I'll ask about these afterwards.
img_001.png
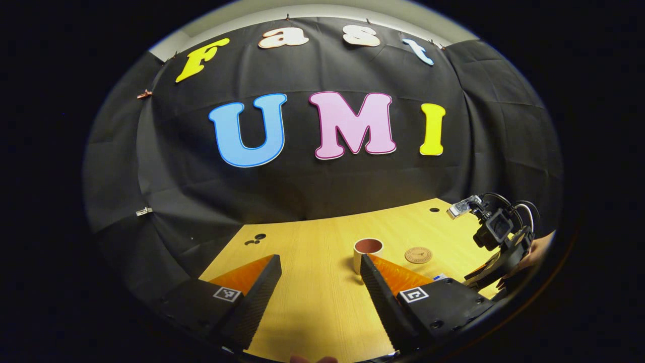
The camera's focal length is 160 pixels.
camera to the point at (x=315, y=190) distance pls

66.3 cm

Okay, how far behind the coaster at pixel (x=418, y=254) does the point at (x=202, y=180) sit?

15.4 cm

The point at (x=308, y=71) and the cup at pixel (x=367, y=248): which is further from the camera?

The point at (x=308, y=71)

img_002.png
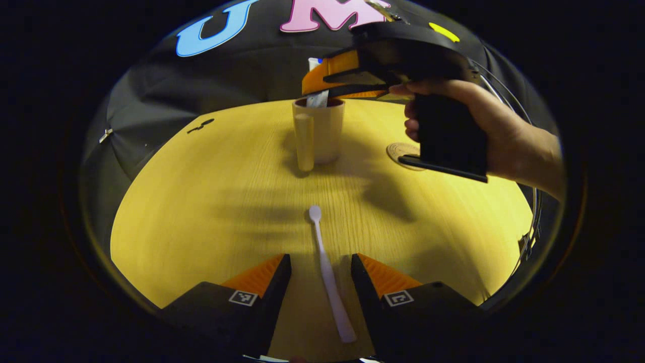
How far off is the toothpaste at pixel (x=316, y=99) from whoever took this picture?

18.3 cm

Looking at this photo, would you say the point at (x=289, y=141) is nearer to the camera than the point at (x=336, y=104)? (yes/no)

No

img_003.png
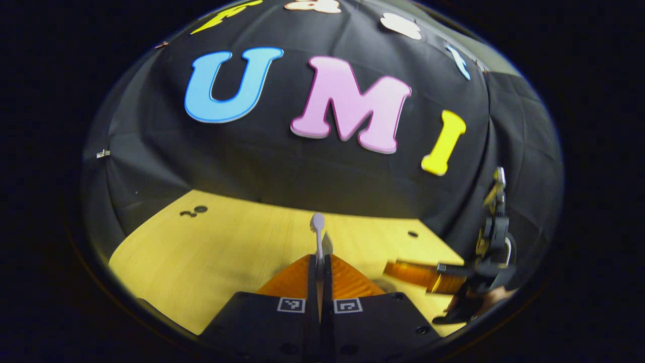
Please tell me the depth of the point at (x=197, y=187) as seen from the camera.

49.5 cm

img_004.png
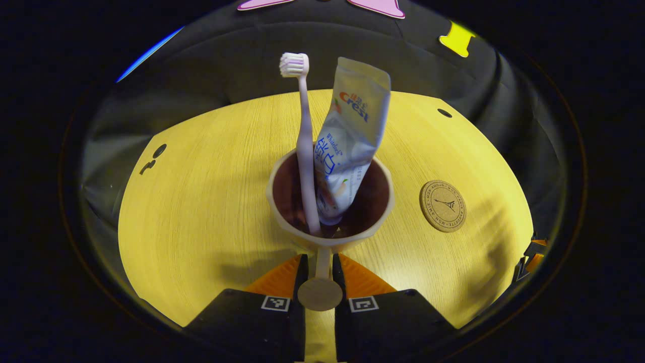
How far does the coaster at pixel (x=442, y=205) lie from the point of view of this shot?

19.4 cm

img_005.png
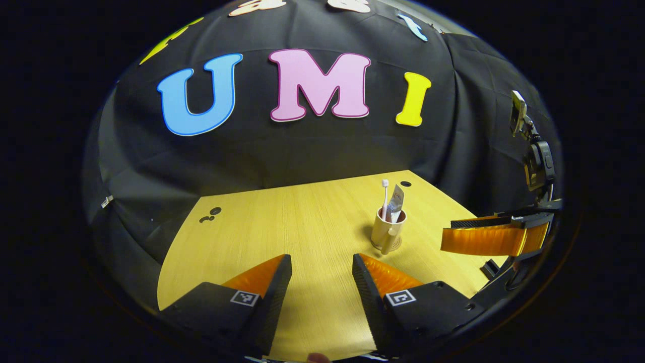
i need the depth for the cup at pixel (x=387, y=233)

32.0 cm

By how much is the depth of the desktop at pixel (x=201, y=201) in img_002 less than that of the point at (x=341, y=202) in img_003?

38.6 cm

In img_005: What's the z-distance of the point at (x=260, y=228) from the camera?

46.5 cm

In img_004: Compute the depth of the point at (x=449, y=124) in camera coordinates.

32.1 cm

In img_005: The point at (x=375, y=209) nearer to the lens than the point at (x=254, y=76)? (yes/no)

No

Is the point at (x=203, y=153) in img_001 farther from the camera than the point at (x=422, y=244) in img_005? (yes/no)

Yes

